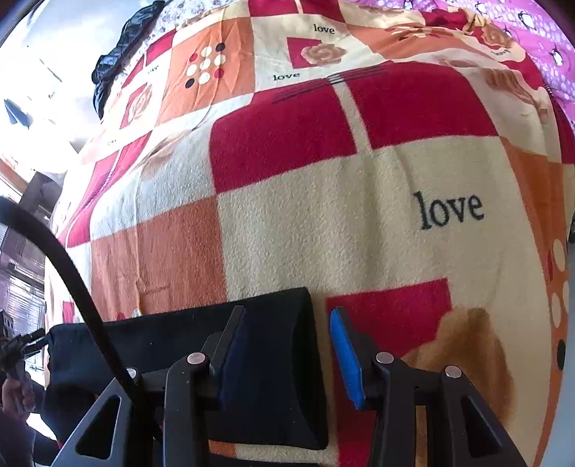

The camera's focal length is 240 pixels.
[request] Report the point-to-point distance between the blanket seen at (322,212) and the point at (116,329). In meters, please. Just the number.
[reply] 0.249
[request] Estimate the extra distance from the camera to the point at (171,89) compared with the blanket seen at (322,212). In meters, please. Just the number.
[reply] 0.309
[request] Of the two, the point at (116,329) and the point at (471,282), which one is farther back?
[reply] point at (116,329)
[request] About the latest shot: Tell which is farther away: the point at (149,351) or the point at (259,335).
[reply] point at (149,351)
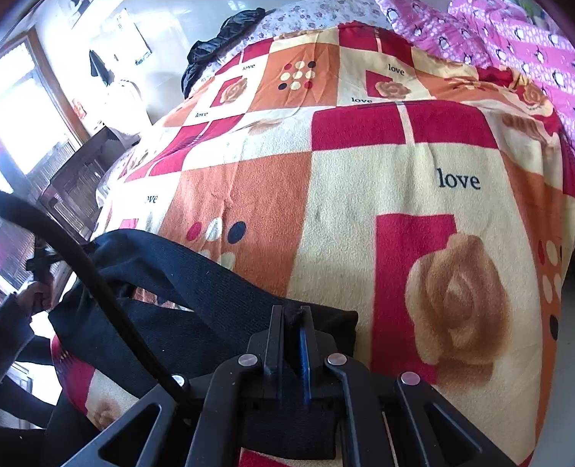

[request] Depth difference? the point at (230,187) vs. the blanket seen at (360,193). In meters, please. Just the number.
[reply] 0.085
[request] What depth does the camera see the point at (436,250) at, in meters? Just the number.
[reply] 0.182
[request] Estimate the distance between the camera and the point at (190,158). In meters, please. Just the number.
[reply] 0.399
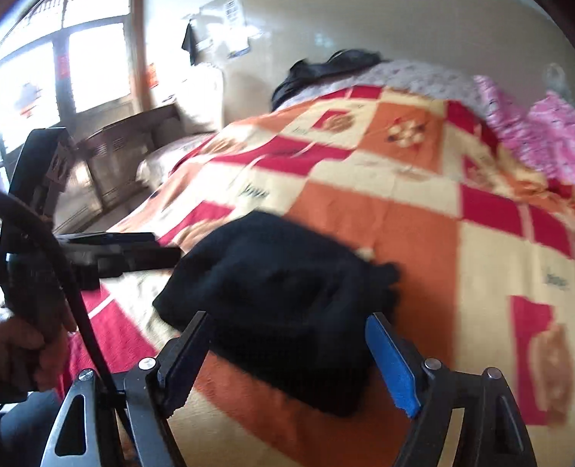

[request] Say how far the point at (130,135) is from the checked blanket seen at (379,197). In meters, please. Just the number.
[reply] 1.833
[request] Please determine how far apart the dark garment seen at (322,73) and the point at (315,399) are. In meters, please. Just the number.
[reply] 1.174
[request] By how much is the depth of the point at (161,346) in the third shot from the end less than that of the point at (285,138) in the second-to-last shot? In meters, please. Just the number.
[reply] 0.151
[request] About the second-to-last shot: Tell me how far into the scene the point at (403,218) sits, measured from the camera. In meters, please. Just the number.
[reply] 0.212
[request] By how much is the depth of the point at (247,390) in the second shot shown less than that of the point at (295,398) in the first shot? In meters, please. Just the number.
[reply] 0.057
